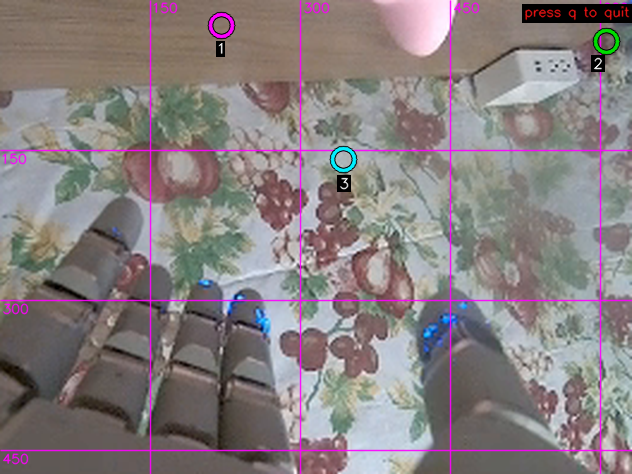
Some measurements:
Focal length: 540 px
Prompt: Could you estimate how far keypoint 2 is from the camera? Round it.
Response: roughly 91 cm

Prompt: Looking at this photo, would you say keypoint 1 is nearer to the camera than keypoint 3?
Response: yes

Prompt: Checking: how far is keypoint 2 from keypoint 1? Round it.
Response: roughly 69 cm

